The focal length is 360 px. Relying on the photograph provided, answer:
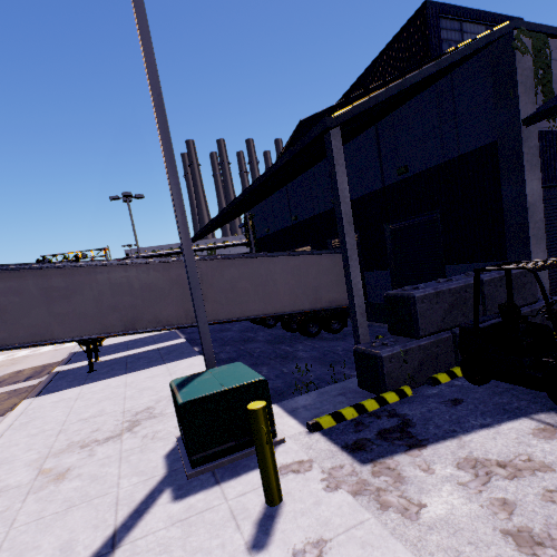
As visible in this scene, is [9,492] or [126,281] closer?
[9,492]

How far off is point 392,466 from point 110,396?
26.1ft

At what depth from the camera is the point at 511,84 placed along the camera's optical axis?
9.67 metres

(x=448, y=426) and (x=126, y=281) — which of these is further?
(x=126, y=281)

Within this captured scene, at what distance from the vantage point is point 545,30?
10078 mm

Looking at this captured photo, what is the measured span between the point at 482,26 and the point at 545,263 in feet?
41.5

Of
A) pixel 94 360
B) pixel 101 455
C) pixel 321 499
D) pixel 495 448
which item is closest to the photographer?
pixel 321 499

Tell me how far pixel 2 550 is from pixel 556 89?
15519 mm

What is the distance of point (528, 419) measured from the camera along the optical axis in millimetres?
4965

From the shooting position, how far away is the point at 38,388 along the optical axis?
39.2 feet

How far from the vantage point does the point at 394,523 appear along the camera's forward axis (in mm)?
3470

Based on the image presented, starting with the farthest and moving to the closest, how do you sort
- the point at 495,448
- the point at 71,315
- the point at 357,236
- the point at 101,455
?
the point at 357,236, the point at 71,315, the point at 101,455, the point at 495,448

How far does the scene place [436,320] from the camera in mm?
7257

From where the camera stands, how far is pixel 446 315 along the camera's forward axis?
7366 millimetres

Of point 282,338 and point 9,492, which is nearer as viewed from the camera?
point 9,492

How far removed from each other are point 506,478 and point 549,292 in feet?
29.6

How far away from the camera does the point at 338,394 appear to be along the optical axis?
745 cm

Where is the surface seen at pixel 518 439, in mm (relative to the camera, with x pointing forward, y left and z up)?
(4520, -3271, -2197)

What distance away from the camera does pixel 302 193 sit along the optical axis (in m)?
21.9

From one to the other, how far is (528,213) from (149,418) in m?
10.9

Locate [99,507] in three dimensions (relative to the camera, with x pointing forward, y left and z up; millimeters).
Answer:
(4501, 2320, -2990)

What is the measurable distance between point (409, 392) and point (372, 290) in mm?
10642

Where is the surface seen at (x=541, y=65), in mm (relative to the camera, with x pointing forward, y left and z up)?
(10116, -7329, 5864)
